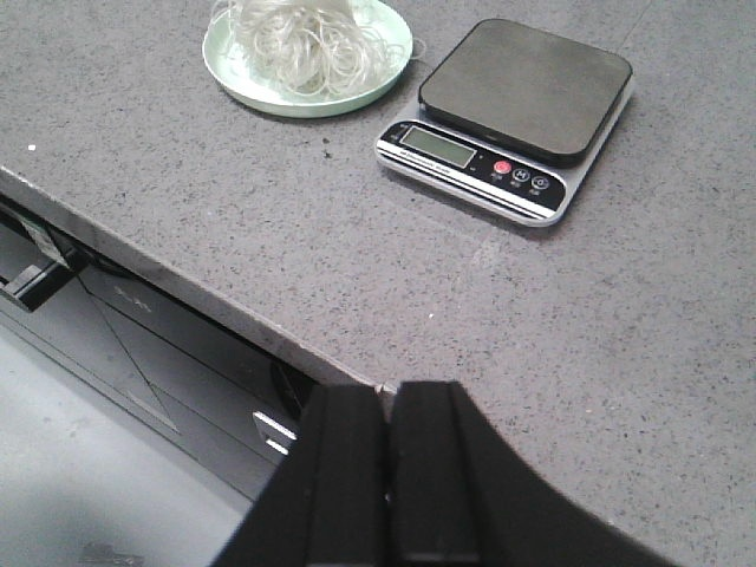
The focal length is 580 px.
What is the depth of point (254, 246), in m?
0.399
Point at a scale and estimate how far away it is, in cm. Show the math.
Pixel: (504, 129)
Endpoints: (428, 78), (597, 153)
Size in the image = √((597 - 428)² + (153 - 78)²) = 185 px
Actual size ≈ 14.1 cm
Distance from the camera = focal length × actual size / size in the image = 580 × 14.1 / 185 = 44.2 cm
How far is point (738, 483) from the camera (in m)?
0.307
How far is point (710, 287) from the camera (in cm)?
38.4
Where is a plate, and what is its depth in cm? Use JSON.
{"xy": [255, 91], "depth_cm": 48.7}
